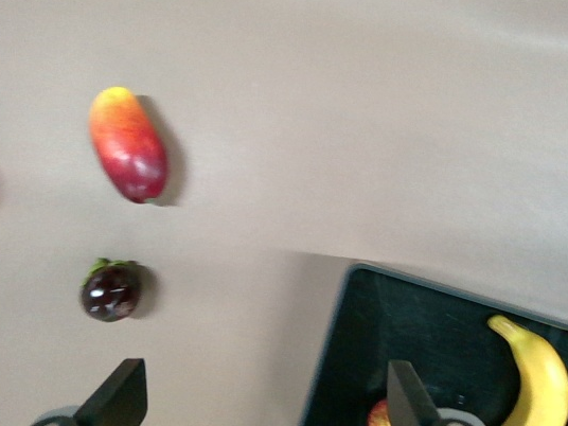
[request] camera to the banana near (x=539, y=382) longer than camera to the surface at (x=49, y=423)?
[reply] yes
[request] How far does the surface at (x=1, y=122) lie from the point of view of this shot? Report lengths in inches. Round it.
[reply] It's about 19in away.
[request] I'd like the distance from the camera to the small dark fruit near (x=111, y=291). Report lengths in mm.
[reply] I'd say 417mm.
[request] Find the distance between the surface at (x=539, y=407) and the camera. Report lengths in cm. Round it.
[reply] Around 37cm.
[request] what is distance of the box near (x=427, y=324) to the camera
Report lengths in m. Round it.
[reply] Close to 0.42m.
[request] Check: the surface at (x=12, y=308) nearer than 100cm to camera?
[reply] yes
